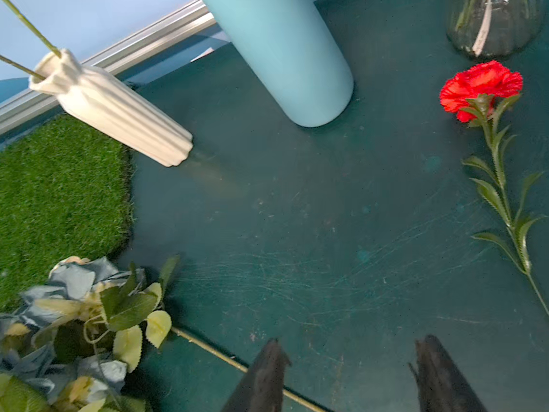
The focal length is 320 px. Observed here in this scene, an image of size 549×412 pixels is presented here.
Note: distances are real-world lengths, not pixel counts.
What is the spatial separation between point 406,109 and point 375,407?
0.945ft

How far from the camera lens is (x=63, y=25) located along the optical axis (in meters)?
0.553

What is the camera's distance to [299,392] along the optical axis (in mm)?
326

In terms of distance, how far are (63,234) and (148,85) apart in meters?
0.267

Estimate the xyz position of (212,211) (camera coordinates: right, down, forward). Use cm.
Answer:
(-7.6, 0.5, 45.8)

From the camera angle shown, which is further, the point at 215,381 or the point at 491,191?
the point at 215,381

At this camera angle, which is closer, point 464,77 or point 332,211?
point 464,77

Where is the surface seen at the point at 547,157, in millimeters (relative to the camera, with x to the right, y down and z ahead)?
(262, -43, 264)

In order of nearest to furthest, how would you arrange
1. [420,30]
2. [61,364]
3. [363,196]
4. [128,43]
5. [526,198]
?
[526,198] → [363,196] → [420,30] → [61,364] → [128,43]

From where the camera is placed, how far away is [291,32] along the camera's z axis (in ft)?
0.986

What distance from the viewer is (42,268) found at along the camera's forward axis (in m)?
0.578

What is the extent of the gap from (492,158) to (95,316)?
1.483ft

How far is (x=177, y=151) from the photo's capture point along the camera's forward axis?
1.659 feet

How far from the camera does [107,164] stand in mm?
591

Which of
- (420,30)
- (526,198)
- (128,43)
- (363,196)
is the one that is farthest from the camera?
(128,43)

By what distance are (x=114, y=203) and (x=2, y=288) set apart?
8.60 inches

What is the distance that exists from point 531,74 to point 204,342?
0.455 metres

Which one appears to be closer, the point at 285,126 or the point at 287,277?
the point at 287,277

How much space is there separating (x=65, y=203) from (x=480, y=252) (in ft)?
2.033

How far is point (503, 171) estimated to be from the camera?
0.269m

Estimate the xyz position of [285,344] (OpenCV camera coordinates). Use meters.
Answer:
(0.015, 0.130, 0.349)

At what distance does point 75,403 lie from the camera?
1.327ft

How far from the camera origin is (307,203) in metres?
0.388
